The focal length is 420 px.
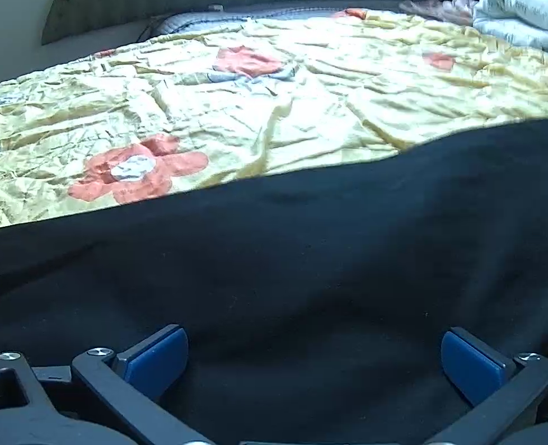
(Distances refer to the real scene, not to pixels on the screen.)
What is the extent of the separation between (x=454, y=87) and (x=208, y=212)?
335 millimetres

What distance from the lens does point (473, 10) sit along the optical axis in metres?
1.01

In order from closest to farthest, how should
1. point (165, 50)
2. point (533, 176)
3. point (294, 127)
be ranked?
point (533, 176) → point (294, 127) → point (165, 50)

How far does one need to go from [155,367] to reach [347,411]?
0.06 m

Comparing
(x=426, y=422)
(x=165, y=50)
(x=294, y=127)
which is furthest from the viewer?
(x=165, y=50)

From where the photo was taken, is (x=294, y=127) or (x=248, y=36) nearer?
(x=294, y=127)

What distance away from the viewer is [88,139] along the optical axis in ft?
1.10

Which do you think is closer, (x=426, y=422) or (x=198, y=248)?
(x=426, y=422)

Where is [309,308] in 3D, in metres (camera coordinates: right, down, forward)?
(0.014, 0.033, 0.159)

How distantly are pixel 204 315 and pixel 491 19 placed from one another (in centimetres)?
107.6

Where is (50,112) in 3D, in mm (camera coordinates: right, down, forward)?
(-241, -117, 389)

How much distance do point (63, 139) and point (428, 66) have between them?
0.43 metres

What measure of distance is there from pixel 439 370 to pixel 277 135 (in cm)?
22.0

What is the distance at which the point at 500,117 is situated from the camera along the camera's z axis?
33.2 cm

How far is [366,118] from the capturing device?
1.082 feet

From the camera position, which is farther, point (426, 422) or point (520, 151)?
point (520, 151)

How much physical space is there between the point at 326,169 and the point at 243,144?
0.08 m

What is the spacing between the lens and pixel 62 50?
48.05 inches

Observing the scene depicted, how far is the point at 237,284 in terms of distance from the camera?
0.17 meters

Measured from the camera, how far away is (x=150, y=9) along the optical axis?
4.159 ft

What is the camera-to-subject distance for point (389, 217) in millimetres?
198

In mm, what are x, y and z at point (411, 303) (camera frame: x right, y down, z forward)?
(55, 33, 160)

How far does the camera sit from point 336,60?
0.50 m
